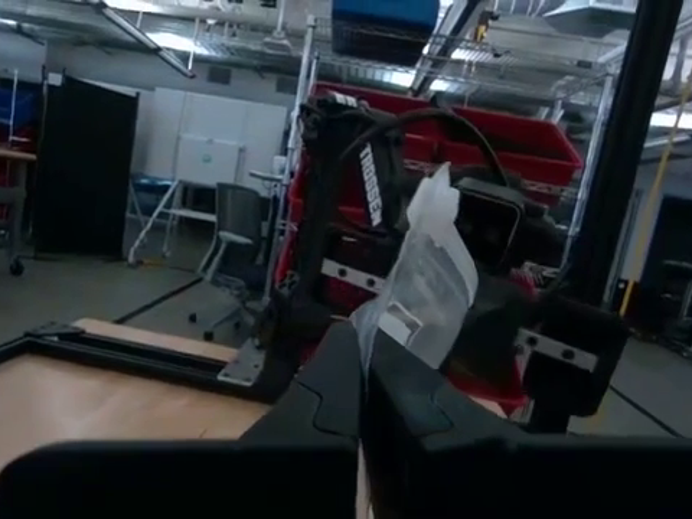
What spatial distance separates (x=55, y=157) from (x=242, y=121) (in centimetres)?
174.2

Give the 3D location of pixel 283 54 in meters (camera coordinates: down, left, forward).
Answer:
(-2.124, 0.655, 4.797)

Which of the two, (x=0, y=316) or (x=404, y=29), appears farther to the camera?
(x=0, y=316)

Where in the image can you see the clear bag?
(433, 284)

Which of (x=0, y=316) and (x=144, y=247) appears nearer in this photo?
(x=0, y=316)

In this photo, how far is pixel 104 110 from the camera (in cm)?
420.2

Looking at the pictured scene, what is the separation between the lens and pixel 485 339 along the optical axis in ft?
0.848

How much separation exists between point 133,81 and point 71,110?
119.6 cm

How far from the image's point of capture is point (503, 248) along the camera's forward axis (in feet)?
0.985

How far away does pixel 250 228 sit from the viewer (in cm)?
302.0

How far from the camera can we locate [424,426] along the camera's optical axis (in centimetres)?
6.2

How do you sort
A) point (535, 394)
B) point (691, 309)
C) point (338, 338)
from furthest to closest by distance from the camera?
1. point (691, 309)
2. point (535, 394)
3. point (338, 338)

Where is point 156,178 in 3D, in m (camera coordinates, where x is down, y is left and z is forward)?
(-0.842, 1.964, 4.706)

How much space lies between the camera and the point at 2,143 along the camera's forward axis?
389.7cm

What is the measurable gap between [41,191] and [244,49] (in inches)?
96.39

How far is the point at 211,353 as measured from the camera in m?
0.737

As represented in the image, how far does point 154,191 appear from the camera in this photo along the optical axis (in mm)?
4783

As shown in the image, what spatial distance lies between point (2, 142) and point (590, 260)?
15.923 ft
